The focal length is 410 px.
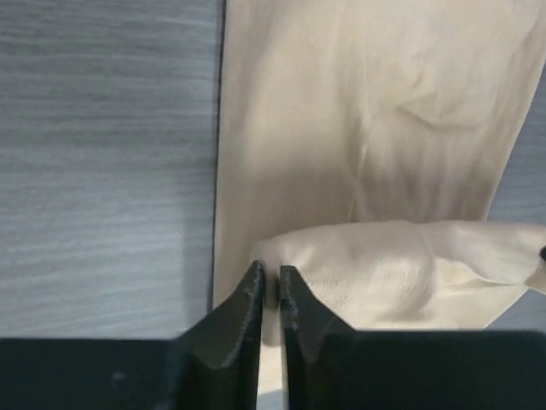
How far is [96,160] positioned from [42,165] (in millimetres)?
23

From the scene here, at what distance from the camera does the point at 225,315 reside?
93 mm

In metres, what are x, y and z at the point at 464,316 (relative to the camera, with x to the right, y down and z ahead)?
(0.121, 0.070, 0.250)

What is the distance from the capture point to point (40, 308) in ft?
0.706

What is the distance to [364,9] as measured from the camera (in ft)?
0.684

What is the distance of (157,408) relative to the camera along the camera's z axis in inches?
1.38

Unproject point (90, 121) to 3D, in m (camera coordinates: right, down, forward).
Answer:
(-0.085, -0.039, 0.193)

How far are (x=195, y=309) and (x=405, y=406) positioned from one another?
233 millimetres

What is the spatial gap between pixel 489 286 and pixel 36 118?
0.831 feet

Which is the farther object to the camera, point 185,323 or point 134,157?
point 185,323

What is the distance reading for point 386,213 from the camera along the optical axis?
265mm

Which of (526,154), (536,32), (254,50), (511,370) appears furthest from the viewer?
(526,154)

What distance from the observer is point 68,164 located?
0.196m

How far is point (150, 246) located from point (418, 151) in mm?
173

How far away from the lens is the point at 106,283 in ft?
0.734

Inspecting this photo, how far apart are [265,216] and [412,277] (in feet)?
0.286

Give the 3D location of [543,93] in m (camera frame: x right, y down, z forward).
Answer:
(0.197, -0.081, 0.292)

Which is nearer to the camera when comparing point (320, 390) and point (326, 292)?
point (320, 390)

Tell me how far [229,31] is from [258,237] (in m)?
0.110

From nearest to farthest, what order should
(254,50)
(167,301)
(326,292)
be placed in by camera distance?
(326,292), (254,50), (167,301)

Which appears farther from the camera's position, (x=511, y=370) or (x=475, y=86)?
(x=475, y=86)

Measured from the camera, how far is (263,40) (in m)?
0.200

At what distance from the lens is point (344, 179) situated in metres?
0.245
